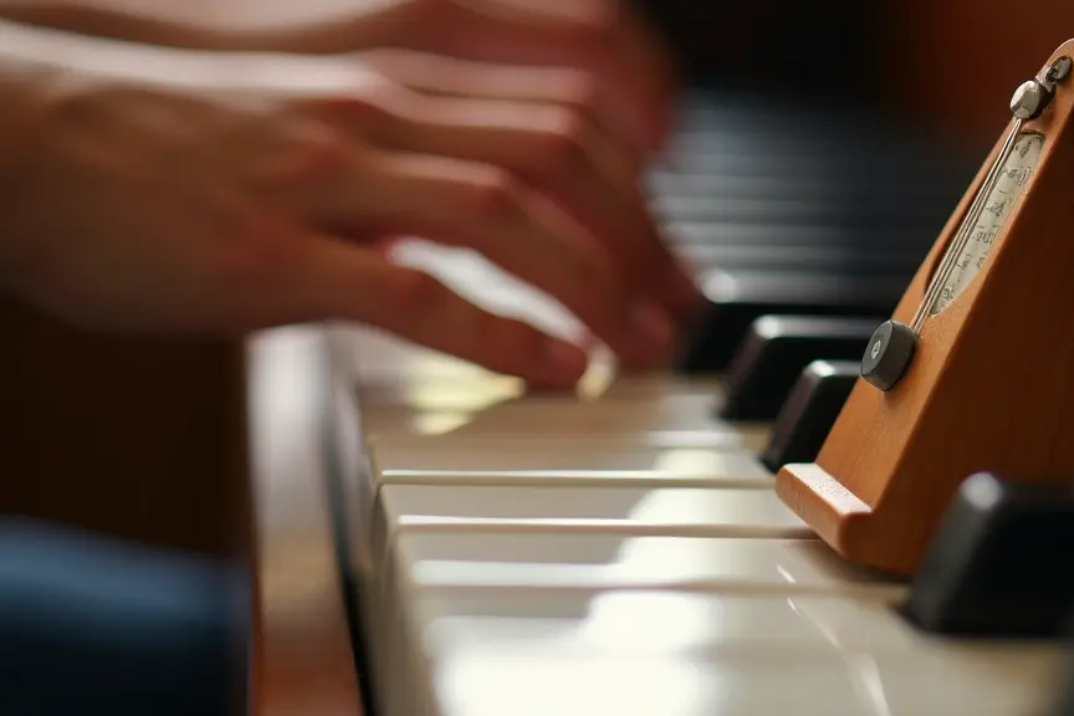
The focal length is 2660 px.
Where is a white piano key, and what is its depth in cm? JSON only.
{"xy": [629, 564], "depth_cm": 25.6}
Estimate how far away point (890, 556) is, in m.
0.25
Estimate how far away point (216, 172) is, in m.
0.37
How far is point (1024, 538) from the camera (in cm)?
23.5
